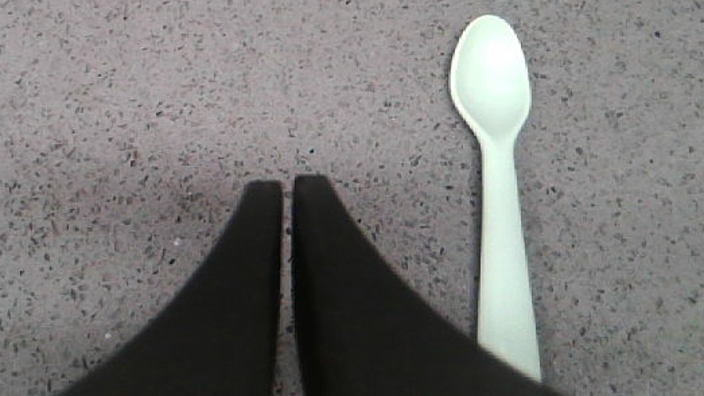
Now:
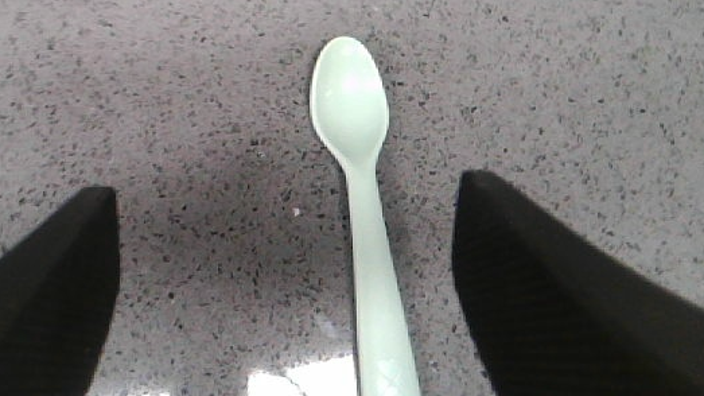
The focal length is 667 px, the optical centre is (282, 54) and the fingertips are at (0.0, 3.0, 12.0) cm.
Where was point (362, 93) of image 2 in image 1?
[505, 71]
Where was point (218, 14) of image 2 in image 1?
out of view
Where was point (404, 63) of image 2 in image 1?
[548, 58]
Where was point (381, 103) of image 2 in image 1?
[524, 84]
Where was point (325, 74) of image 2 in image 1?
[469, 47]
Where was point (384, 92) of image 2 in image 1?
[527, 77]
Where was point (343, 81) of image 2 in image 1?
[487, 56]
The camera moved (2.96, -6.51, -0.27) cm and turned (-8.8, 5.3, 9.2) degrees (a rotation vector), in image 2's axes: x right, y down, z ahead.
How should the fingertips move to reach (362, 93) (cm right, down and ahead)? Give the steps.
In image 1: (505, 71)
Lens distortion: small
Corrected for the turn = (505, 71) rotated by (8.8, -5.3, -9.2) degrees = (432, -61)
Shift in y = -61 - 93 = -154 px
Pixels from centre = -61 - 54 = -115 px
Depth = (focal length × move down - pixels from centre × move ahead) / shift = (667 × (-6.51) - (-115) × (-0.27)) / (-154) = (-4342.17 - 31.05) / (-154) = -4373.22 / (-154) = 28.4 cm
Right of the camera = (x - centre x) × depth / focal length = (362 - 282) × 28.4 / 667 = 3.4 cm
Down from the camera = (y - centre y) × depth / focal length = (93 - 54) × 28.4 / 667 = 1.7 cm
From the fingertips = (right, down, depth) - fingertips = (3.4, 1.7, 28.4) - (0.0, 3.0, 12.0) = (3.4, -1.3, 16.4) cm
If I closed now, would that point be between the fingertips? no
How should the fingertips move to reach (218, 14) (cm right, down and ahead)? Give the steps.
In image 1: out of view, so can't triangulate
Depth by eye ≈ 30.2 cm
Right of the camera = (x - centre x) × depth / focal length = (218 - 282) × 30.2 / 667 = -2.9 cm
Down from the camera = (y - centre y) × depth / focal length = (14 - 54) × 30.2 / 667 = -1.8 cm
From the fingertips = (right, down, depth) - fingertips = (-2.9, -1.8, 30.2) - (0.0, 3.0, 12.0) = (-2.9, -4.8, 18.2) cm
If I closed now, would that point be between the fingertips? no
